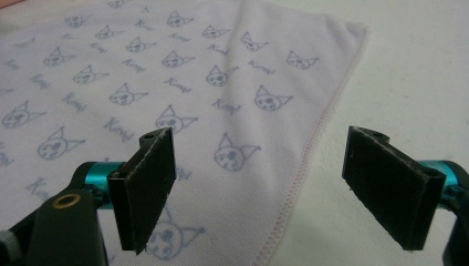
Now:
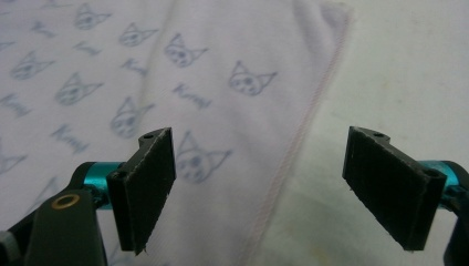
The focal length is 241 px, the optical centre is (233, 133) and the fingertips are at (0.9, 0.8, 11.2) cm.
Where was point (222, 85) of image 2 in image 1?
[282, 62]
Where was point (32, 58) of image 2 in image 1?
[139, 40]
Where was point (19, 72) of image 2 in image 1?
[131, 48]
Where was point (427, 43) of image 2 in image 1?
[421, 50]
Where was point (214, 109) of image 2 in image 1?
[277, 74]
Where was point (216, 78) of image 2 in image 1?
[276, 58]
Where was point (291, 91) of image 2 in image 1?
[330, 67]
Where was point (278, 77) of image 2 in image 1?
[320, 60]
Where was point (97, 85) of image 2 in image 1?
[191, 58]
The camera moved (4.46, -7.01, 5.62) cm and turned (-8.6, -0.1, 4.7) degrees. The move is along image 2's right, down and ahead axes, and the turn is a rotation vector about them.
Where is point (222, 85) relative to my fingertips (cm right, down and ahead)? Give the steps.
In image 1: (282, 62)
Lens distortion: small
With the camera's turn undone = (282, 62) rotated by (8.6, 0.1, -4.7) degrees = (277, 16)
Parallax in y = 16 - 85 = -69 px
Pixels from centre = 16 - 133 = -117 px
Depth = (focal length · move down - pixels from centre · move ahead) / parallax = (241 · (-7.01) - (-117) · 5.62) / (-69) = (-1689.41 - (-657.54)) / (-69) = -1031.87 / (-69) = 15.0 cm
Right of the camera = (x - centre x) · depth / focal length = (222 - 233) · 15.0 / 241 = -0.7 cm
Down from the camera = (y - centre y) · depth / focal length = (85 - 133) · 15.0 / 241 = -3.0 cm
From the fingertips = (right, down, depth) - fingertips = (-0.7, -3.0, 15.0) - (0.9, 0.8, 11.2) = (-1.6, -3.8, 3.8) cm
Between the fingers? no
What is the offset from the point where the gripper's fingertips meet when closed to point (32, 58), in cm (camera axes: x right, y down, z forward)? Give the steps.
In image 1: (139, 40)
Lens distortion: small
With the camera's turn undone = (139, 40) rotated by (8.6, 0.1, -4.7) degrees = (123, 5)
Parallax in x = 123 - 32 = 91 px
Pixels from centre = 123 - 233 = -110 px
Depth = (focal length · move right - pixels from centre · move ahead) / parallax = (241 · 4.46 - (-110) · 5.62) / 91 = (1074.86 - (-618.2)) / 91 = 1693.06 / 91 = 18.6 cm
Right of the camera ≈ -15.7 cm
Down from the camera ≈ -5.9 cm
From the fingertips = (right, down, depth) - fingertips = (-15.7, -5.9, 18.6) - (0.9, 0.8, 11.2) = (-16.6, -6.7, 7.4) cm
Between the fingers? no
